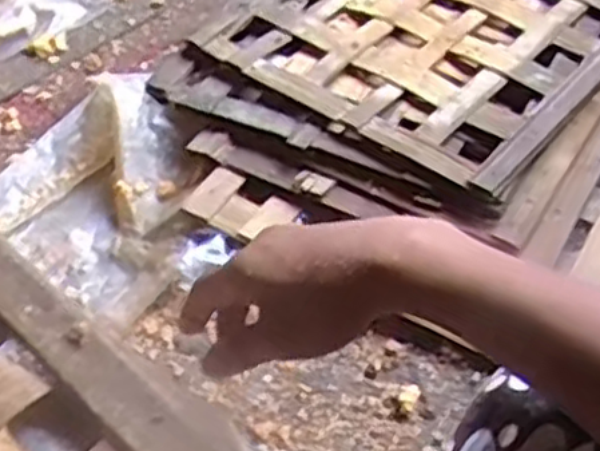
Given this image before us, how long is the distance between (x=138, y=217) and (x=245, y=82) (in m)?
0.166

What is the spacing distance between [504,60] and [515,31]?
6.3 centimetres

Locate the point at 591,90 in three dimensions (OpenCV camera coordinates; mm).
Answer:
(263, -122, 796)

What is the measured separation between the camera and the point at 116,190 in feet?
2.629

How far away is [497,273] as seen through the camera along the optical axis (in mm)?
394

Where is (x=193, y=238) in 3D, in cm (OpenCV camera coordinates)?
(-9.1, 1.1, 74.8)

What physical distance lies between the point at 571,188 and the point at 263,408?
320mm

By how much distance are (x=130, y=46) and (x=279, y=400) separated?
0.469 meters

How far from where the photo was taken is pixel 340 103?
80.7 cm

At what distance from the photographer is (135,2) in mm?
1012

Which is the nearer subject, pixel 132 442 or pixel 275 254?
pixel 132 442

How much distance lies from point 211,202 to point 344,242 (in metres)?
0.374

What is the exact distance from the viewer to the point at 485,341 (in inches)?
15.75

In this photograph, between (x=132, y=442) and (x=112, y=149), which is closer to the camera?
(x=132, y=442)

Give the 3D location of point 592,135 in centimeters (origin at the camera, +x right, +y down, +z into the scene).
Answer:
(26.0, -8.0, 78.3)

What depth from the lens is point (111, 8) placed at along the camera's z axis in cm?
100.2

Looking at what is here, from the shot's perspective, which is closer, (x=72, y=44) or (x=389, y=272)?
(x=389, y=272)

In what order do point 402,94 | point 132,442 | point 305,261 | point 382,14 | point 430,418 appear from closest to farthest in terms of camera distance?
point 132,442
point 305,261
point 430,418
point 402,94
point 382,14

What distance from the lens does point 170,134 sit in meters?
0.836

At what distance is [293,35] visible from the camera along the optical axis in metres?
0.872

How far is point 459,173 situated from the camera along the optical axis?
72.5 cm

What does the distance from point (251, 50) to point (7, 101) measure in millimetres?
266

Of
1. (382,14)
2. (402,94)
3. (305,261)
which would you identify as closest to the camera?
(305,261)
